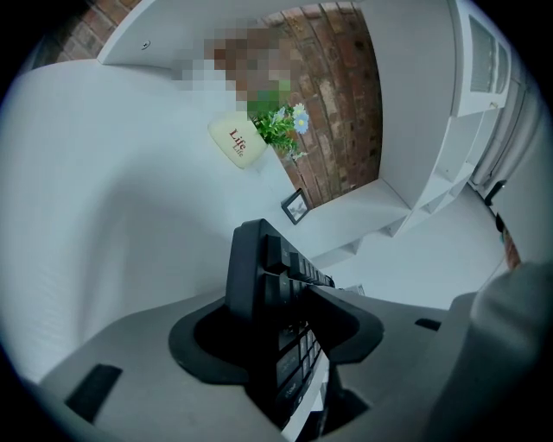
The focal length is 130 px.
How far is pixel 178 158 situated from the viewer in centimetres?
13.8

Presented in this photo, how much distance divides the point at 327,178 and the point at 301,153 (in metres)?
0.387

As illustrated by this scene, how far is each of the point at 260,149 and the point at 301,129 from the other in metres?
0.096

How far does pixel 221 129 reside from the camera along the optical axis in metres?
0.198

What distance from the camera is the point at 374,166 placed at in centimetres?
56.1

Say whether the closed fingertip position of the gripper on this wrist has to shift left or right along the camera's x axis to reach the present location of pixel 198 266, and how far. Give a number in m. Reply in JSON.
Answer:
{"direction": "left", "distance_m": 0.114}

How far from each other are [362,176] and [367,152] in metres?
0.147

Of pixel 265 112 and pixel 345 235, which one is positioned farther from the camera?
pixel 345 235

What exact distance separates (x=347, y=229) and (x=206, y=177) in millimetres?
516

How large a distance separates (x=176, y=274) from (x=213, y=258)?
0.198ft

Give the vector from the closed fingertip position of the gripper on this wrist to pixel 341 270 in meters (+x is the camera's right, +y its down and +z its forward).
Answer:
(0.424, 0.273, 0.688)

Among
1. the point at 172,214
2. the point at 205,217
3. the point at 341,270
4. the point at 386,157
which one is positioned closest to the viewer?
the point at 172,214

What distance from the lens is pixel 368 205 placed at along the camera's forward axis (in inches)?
19.64

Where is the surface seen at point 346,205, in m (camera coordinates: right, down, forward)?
(0.311, -0.074, 0.549)

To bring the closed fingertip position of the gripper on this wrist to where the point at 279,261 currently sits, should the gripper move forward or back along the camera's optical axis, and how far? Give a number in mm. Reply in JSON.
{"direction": "back", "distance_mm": 21}

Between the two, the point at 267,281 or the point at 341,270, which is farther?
the point at 341,270

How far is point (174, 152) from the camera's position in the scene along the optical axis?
13.2 cm

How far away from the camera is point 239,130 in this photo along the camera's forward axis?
20.0 cm

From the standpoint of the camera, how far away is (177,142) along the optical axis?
13.8cm

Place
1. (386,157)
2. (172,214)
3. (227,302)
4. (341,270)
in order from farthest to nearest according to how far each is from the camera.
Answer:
(341,270) > (386,157) > (172,214) > (227,302)

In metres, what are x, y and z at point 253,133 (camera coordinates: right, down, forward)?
(-0.043, -0.162, 0.209)

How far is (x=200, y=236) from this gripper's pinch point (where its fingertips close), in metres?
0.131

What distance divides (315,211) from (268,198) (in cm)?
29.0

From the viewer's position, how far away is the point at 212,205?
190 millimetres

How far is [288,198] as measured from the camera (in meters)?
0.534

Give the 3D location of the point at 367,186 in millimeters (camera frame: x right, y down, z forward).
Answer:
(431, -173, 541)

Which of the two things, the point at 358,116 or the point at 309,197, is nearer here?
the point at 358,116
